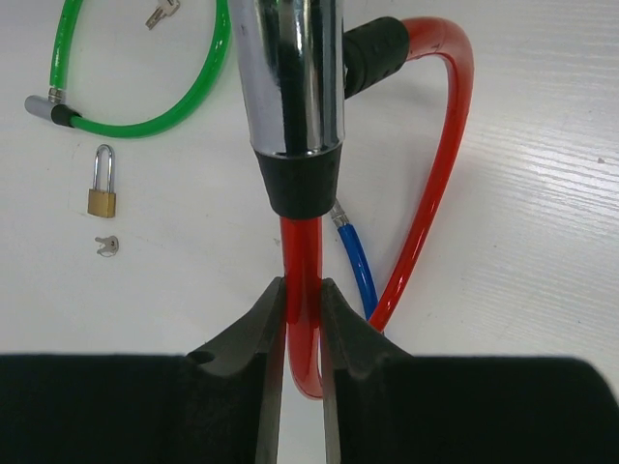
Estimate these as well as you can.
Operator: What is the depth value of point (260, 137)?
Robot: around 9.1 cm
Operator: Work out how far point (266, 375) is from the camera's viewpoint.
Robot: around 7.1 cm
Operator: In this picture, how far from the camera is point (207, 98)?
Robot: around 32.6 cm
Operator: Camera-to-point (529, 292) range?
Robot: around 24.9 cm
Operator: Roughly how far is point (207, 98) from point (308, 165) in the actual scene?
Robot: around 27.1 cm
Operator: Where along the depth axis is point (247, 304), counting from the camera?
Robot: around 34.0 cm
Operator: Tell me the distance between the camera and point (413, 132).
Robot: around 26.4 cm
